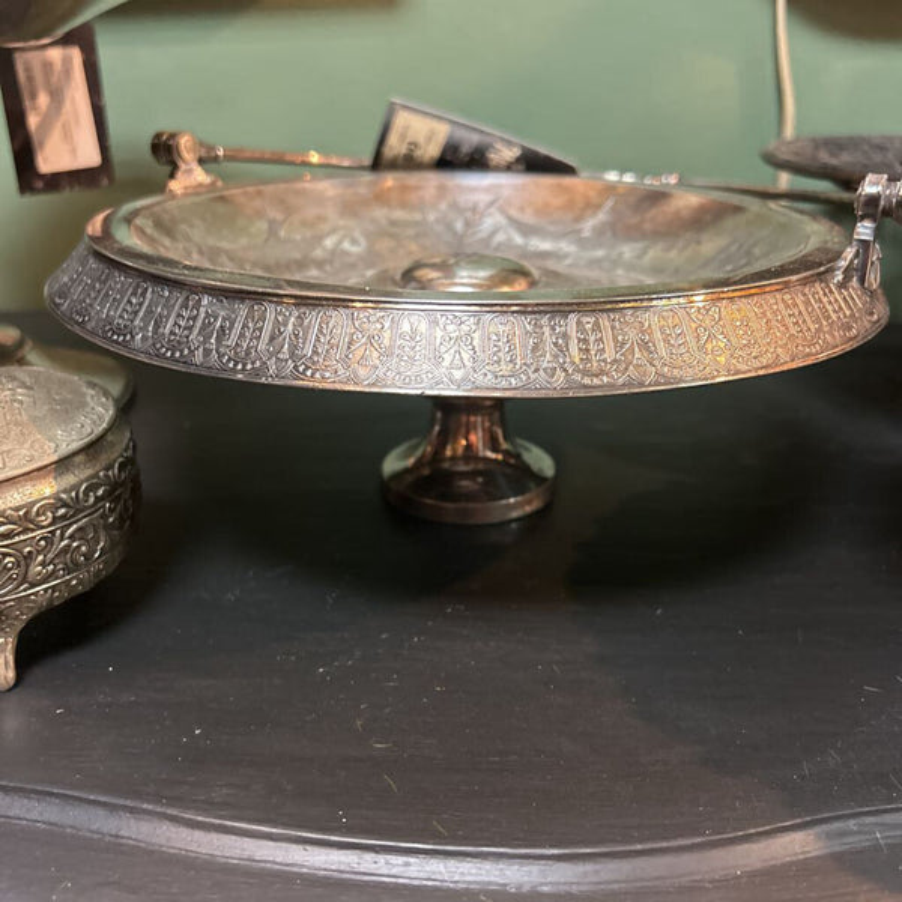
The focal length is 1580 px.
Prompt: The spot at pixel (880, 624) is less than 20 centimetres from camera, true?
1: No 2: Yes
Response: 1

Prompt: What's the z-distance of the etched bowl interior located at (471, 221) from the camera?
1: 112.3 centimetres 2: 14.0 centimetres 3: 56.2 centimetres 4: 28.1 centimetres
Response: 3

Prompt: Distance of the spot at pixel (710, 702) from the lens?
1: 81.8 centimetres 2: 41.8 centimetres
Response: 2

